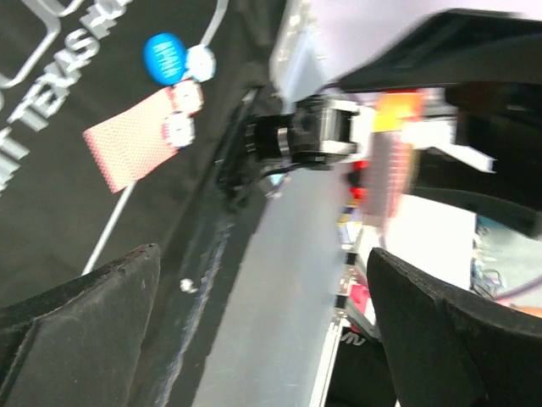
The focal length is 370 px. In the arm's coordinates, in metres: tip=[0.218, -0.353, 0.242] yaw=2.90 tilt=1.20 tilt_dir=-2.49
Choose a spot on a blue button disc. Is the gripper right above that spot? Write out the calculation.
Blue button disc: at (164, 51)
Spot straight below the gripper: (4, 220)
Gap right in the image: about 0.152 m
Gap up in the image: about 0.166 m
Image right, in the arm's axes = (cos(yaw), sin(yaw)) = (cos(2.90), sin(2.90)) = (-0.971, 0.239)
Image up, in the arm's axes = (-sin(yaw), cos(yaw)) = (-0.239, -0.971)
Move = gap right * image right + gap up * image up = 0.152 * (-0.971, 0.239) + 0.166 * (-0.239, -0.971) = (-0.187, -0.125) m
New position = tip + move = (0.218, -0.353) + (-0.187, -0.125) = (0.031, -0.478) m
Length of the move = sqrt((-0.187)^2 + (-0.125)^2) = 0.225 m
Lined up (within 0.02 m)? 0.225 >= 0.02, so no
